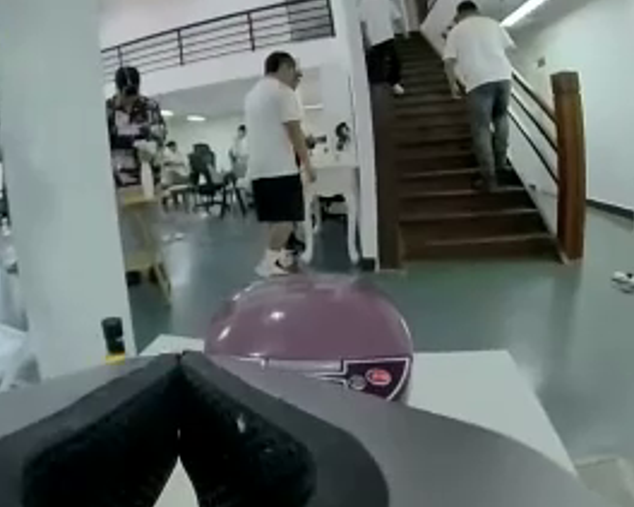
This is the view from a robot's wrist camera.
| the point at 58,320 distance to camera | 829 mm |
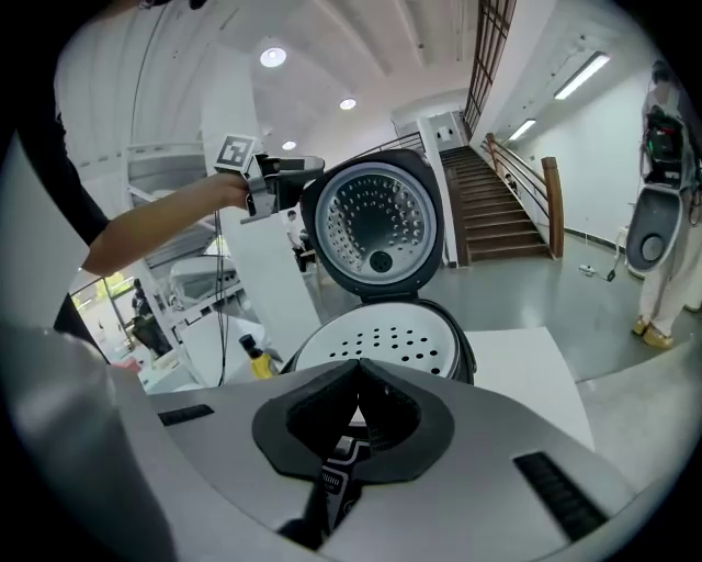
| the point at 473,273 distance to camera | 1800 mm |
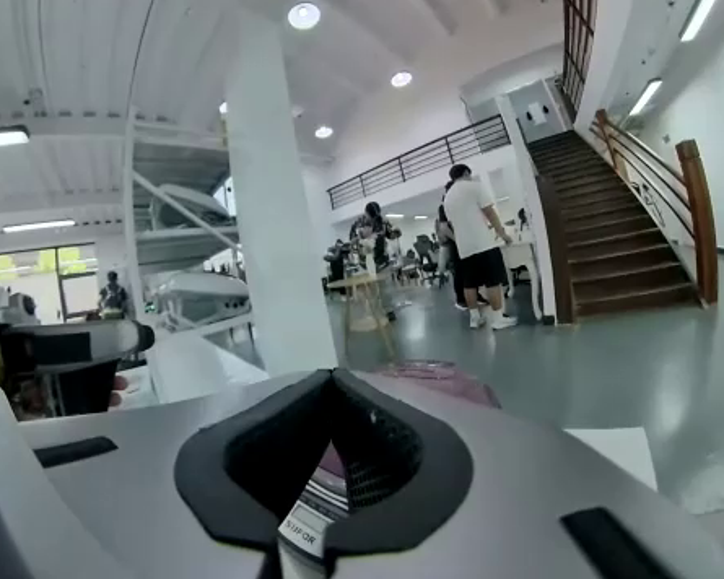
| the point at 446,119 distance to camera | 5516 mm |
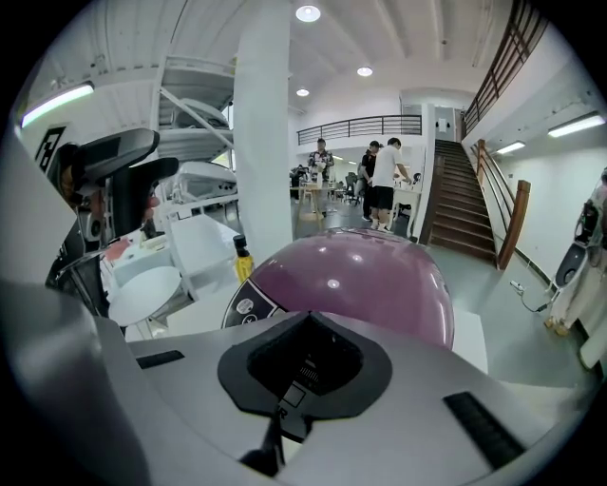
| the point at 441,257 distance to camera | 1440 mm |
